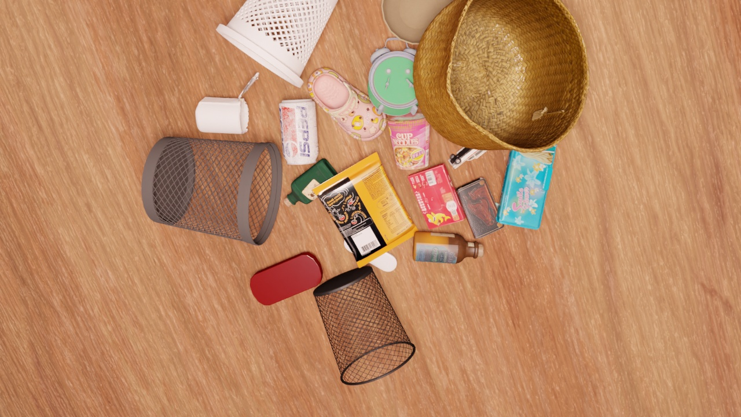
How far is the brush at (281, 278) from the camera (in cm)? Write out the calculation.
Edges: (252, 293), (321, 265)
Actual span parallel to the image plane ≈ 17.5 cm
Apparent span = √((321 − 252)² + (293 − 265)²) = 74 px
Focal length ≈ 530 px
Depth = focal length × actual span / apparent span = 530 × 17.5 / 74 = 125.3 cm
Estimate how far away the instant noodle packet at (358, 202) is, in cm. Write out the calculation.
Edges: (344, 169), (392, 249)
Actual span parallel to the image plane ≈ 20.6 cm
Apparent span = √((392 − 344)² + (249 − 169)²) = 93 px
Depth = focal length × actual span / apparent span = 530 × 20.6 / 93 = 117.4 cm
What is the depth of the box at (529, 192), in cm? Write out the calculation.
Edges: (552, 146), (536, 229)
Actual span parallel to the image plane ≈ 18.4 cm
Apparent span = √((552 − 536)² + (229 − 146)²) = 85 px
Depth = focal length × actual span / apparent span = 530 × 18.4 / 85 = 114.7 cm
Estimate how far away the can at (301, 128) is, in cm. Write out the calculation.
Edges: (297, 99), (301, 164)
Actual span parallel to the image plane ≈ 14.2 cm
Apparent span = √((301 − 297)² + (164 − 99)²) = 65 px
Depth = focal length × actual span / apparent span = 530 × 14.2 / 65 = 115.8 cm
